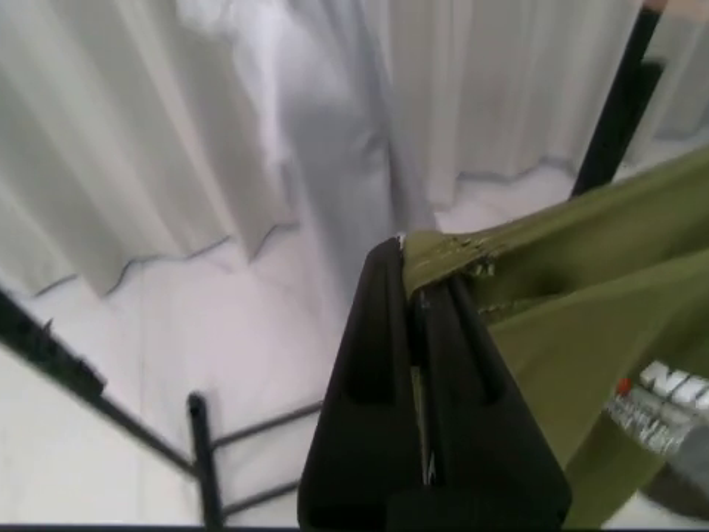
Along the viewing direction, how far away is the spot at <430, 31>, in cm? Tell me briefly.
Looks like 105.9cm.
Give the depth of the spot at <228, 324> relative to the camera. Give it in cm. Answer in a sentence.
It's about 124.3cm away.
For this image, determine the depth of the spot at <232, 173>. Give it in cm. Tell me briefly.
120.1cm, roughly.
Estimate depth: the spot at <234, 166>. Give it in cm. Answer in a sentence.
It's 119.7cm away.
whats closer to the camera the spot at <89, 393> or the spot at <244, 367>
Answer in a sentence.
I'd say the spot at <89, 393>.
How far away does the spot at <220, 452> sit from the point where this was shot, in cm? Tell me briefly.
Somewhere near 104.0cm.
